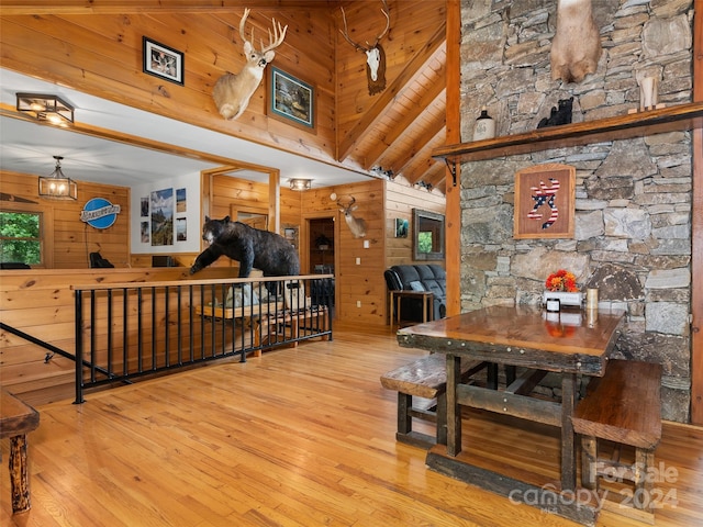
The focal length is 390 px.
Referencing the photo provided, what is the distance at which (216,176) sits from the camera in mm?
6336

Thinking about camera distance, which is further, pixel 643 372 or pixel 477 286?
pixel 477 286

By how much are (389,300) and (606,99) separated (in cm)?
446

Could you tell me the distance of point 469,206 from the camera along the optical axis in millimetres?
3529

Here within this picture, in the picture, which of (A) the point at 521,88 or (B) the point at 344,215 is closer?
(A) the point at 521,88

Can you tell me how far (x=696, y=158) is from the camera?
259 cm

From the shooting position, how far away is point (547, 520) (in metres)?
1.63

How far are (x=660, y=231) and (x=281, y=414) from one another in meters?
2.93

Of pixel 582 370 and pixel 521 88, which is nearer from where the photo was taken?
pixel 582 370

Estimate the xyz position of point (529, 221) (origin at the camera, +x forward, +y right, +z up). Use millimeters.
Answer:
(3197, 1459, 346)

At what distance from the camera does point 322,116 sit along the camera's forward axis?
5742 mm

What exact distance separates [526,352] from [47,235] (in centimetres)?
786

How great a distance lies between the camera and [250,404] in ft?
9.62

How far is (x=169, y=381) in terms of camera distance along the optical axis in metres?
3.49

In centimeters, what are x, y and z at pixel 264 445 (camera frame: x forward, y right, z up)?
(228, -51, -106)

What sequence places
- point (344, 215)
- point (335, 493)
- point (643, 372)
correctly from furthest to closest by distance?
point (344, 215)
point (643, 372)
point (335, 493)

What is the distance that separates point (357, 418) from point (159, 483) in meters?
1.24

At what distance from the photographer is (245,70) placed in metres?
3.93

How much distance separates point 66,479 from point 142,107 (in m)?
3.02

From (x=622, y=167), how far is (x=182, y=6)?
395cm

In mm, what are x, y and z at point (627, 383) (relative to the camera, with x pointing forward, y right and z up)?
(2123, 1499, -653)

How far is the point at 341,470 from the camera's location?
2.02m

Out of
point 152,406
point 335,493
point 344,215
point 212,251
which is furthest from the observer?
point 344,215
